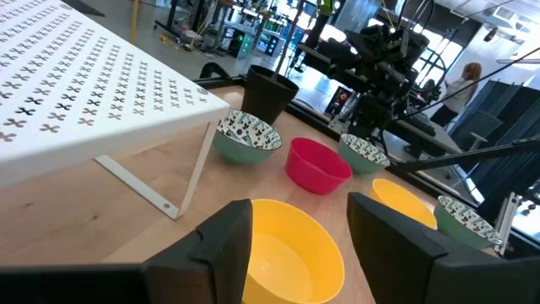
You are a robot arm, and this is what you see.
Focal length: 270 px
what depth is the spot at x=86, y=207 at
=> 24.5 cm
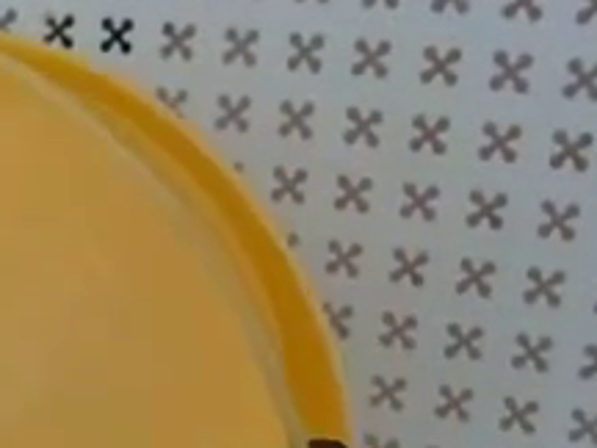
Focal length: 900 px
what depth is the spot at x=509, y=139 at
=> 15.3 cm
